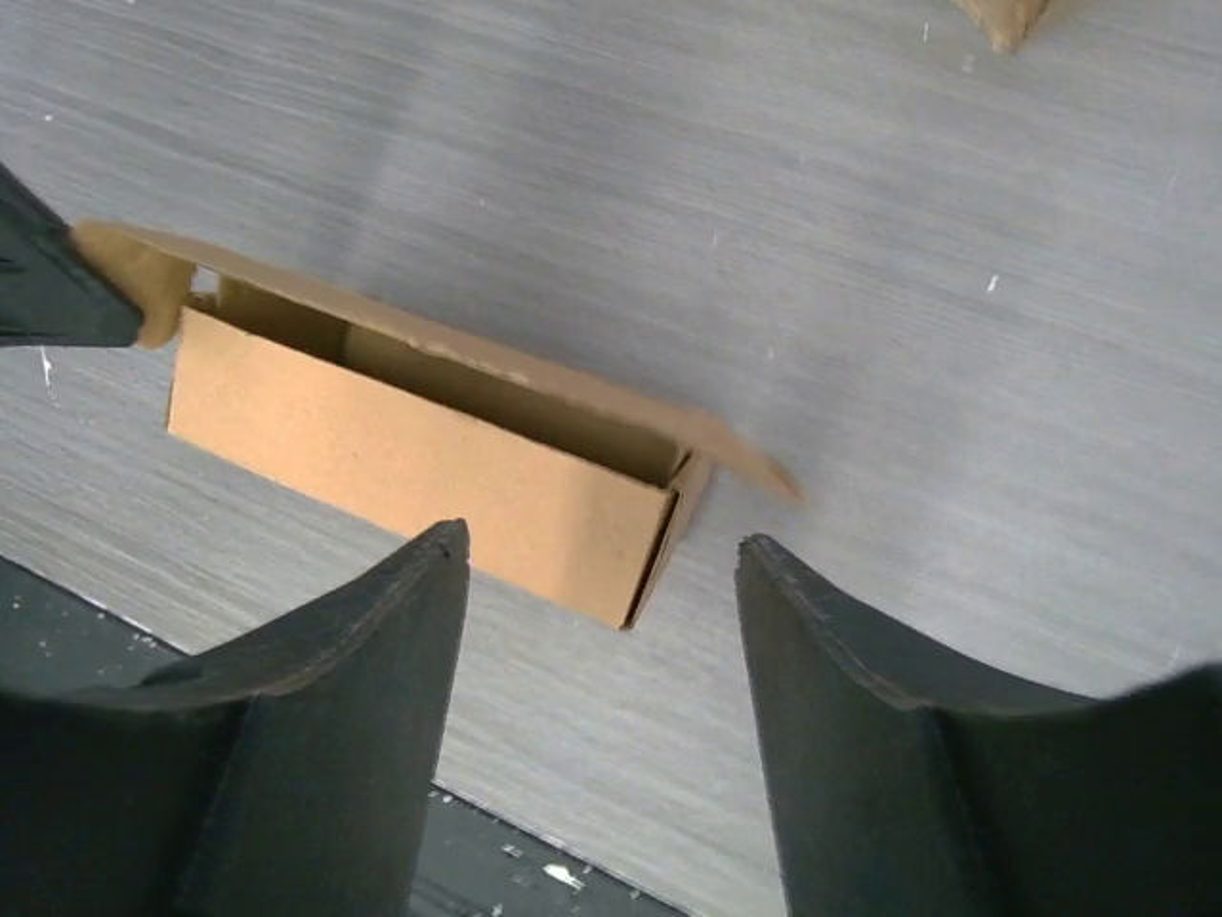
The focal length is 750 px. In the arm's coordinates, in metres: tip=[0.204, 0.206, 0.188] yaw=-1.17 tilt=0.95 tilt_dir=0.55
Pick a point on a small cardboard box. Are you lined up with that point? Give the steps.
Small cardboard box: pixel (401, 419)
Where the gripper would land if lowered straight down: (656, 533)
Gap right in the image ≈ -0.081 m
Gap up in the image ≈ 0.035 m
Image right, in the arm's axes = (cos(yaw), sin(yaw)) = (cos(-1.17), sin(-1.17)) = (0.390, -0.921)
Image up, in the arm's axes = (-sin(yaw), cos(yaw)) = (0.921, 0.390)
Move = gap right * image right + gap up * image up = -0.081 * (0.390, -0.921) + 0.035 * (0.921, 0.390) = (0.001, 0.088) m
Goal = tip + move = (0.204, 0.206) + (0.001, 0.088) = (0.205, 0.294) m
Distance to move = sqrt(0.001^2 + 0.088^2) = 0.088 m
Lined up (within 0.02 m)? 0.088 >= 0.02, so no
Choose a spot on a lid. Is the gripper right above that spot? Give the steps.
Lid: pixel (149, 266)
Where the gripper would land if lowered straight down: (656, 533)
Gap right in the image ≈ -0.151 m
Gap up in the image ≈ 0.080 m
Image right, in the arm's axes = (cos(yaw), sin(yaw)) = (cos(-1.17), sin(-1.17)) = (0.390, -0.921)
Image up, in the arm's axes = (-sin(yaw), cos(yaw)) = (0.921, 0.390)
Move = gap right * image right + gap up * image up = -0.151 * (0.390, -0.921) + 0.080 * (0.921, 0.390) = (0.015, 0.170) m
Goal = tip + move = (0.204, 0.206) + (0.015, 0.170) = (0.219, 0.376) m
Distance to move = sqrt(0.015^2 + 0.170^2) = 0.171 m
Lined up (within 0.02 m)? 0.171 >= 0.02, so no
